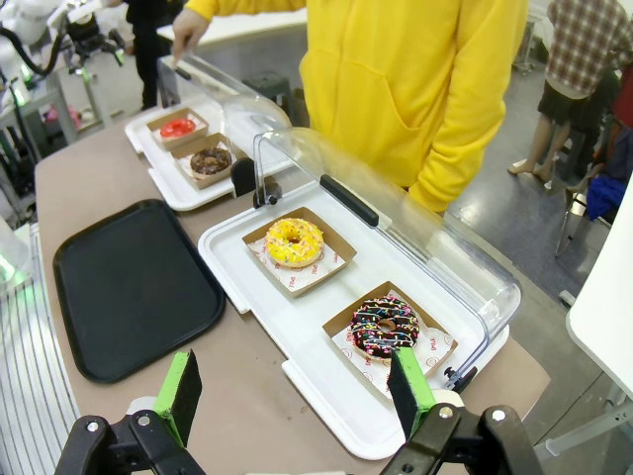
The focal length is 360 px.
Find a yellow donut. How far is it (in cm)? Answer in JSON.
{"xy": [295, 242], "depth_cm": 59.2}
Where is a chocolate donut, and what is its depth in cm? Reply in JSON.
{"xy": [212, 160], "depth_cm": 77.1}
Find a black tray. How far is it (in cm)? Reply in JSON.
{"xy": [139, 294], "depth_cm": 56.9}
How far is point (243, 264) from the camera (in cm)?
60.8
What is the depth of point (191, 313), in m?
0.555
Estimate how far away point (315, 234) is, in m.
0.591
